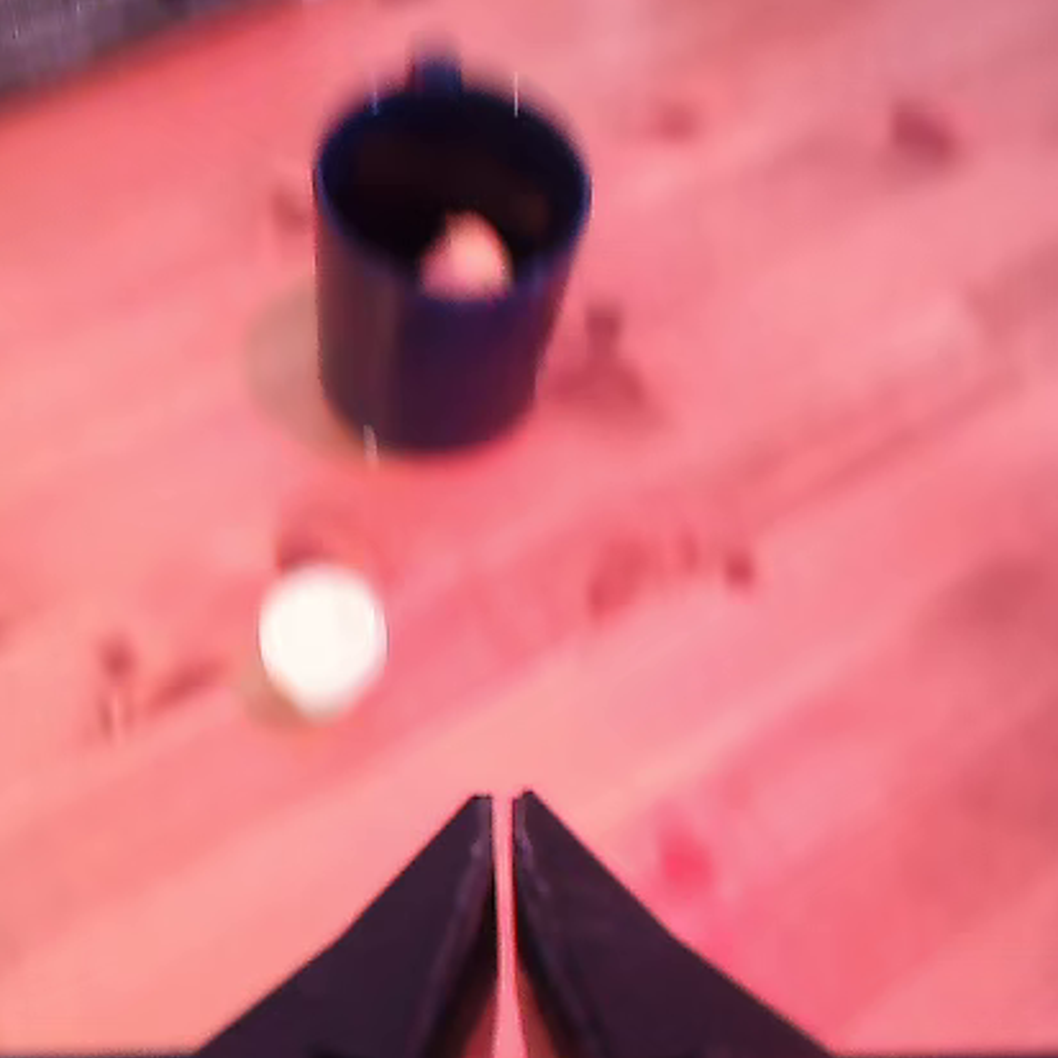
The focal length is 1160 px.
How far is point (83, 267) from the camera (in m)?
0.43
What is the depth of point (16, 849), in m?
0.35
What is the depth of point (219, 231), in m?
0.44
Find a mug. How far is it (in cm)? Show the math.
Position in the image: (426, 370)
Edges: (374, 442), (483, 84)
Apparent size = √((483 − 374)² + (442 − 84)²) = 374 px
Real size ≈ 12.0 cm
Depth = focal length × real size ÷ apparent size = 1160 × 12.0 ÷ 374 = 37.2 cm
